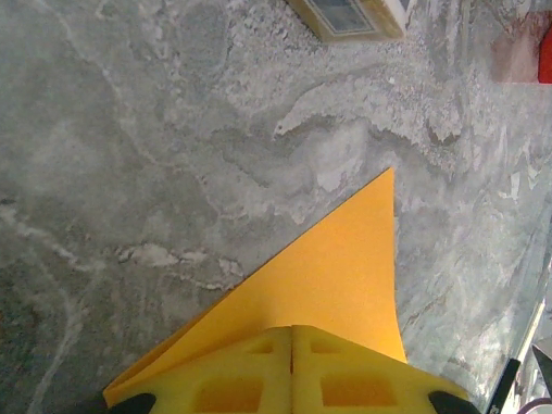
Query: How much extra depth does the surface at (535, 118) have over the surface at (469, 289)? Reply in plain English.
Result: My estimate is 6.4 cm.
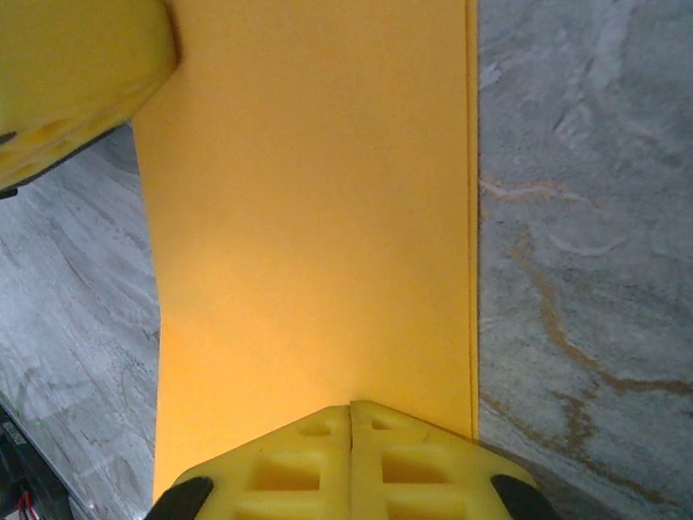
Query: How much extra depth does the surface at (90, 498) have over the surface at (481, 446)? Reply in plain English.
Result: My estimate is 20.8 cm.
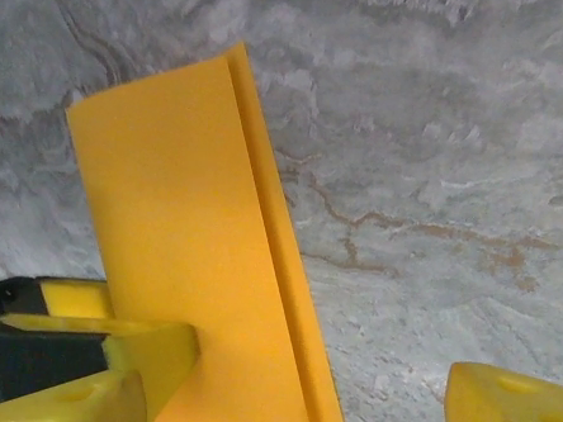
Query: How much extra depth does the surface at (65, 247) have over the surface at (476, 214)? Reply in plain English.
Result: My estimate is 19.5 cm.
